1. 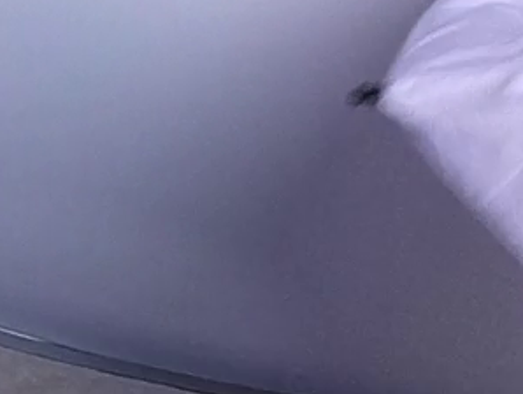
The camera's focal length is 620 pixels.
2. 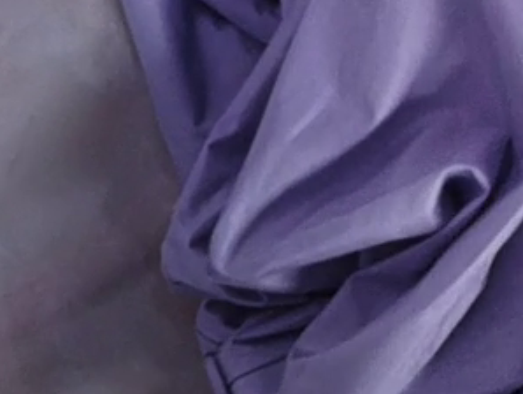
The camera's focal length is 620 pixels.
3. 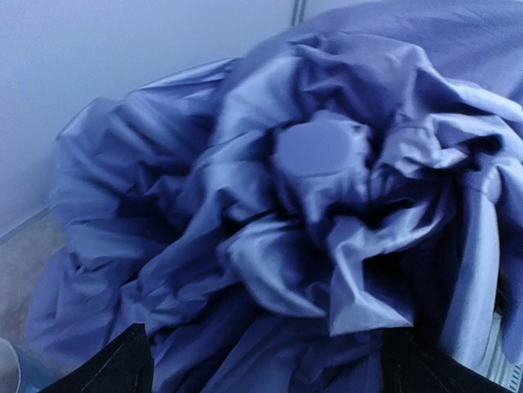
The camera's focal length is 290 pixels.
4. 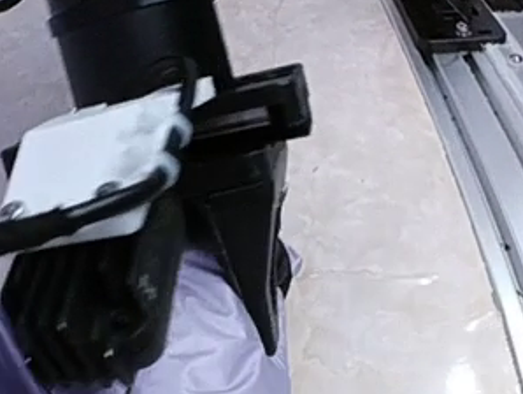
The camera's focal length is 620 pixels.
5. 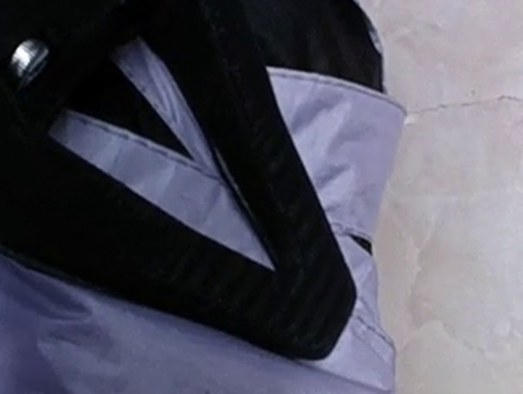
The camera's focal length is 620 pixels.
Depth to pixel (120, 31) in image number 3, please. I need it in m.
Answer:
0.398 m
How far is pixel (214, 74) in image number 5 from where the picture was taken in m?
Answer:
0.091 m
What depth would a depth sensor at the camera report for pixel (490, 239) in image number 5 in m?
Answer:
0.126 m
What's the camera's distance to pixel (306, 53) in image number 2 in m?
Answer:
0.090 m
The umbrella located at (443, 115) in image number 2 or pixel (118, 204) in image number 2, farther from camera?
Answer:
Pixel (118, 204) in image number 2
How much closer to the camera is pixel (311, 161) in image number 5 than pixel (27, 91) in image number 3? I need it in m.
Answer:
0.218 m
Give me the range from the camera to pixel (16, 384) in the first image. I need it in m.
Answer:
0.512 m
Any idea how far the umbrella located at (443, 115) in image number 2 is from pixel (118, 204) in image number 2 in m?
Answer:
0.067 m
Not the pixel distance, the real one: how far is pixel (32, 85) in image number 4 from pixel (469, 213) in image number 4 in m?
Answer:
0.337 m
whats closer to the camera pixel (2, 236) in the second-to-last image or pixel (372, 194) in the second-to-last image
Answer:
Pixel (2, 236) in the second-to-last image
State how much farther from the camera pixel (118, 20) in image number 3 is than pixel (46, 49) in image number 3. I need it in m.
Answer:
0.072 m
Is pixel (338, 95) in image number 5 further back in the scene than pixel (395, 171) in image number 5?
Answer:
No
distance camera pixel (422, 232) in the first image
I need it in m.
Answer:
0.591 m
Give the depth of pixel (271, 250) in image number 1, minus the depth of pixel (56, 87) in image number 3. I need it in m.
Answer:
0.217 m
